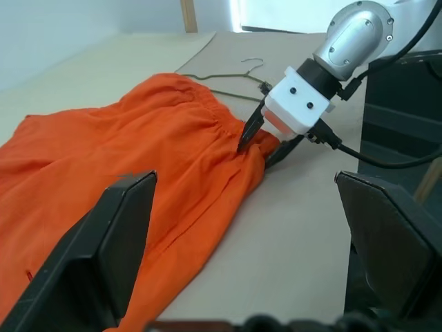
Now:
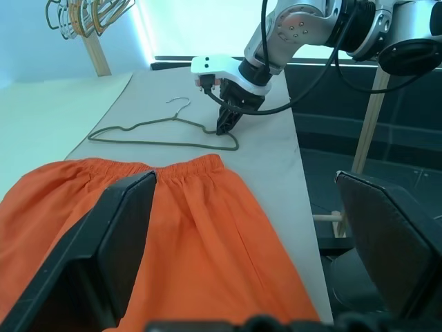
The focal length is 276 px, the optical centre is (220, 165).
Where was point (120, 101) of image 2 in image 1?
[200, 55]
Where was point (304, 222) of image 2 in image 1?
hidden
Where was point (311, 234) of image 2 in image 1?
hidden
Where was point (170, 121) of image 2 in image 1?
[241, 77]
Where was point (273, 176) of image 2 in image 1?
hidden
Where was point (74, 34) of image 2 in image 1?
out of view
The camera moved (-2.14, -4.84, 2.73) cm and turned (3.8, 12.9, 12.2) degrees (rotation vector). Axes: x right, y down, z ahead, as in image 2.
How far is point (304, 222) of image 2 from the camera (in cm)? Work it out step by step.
In image 1: hidden, so can't triangulate
Depth by eye ≈ 33.0 cm
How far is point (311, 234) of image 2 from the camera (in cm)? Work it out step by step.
In image 1: hidden, so can't triangulate
Depth by eye ≈ 31.5 cm
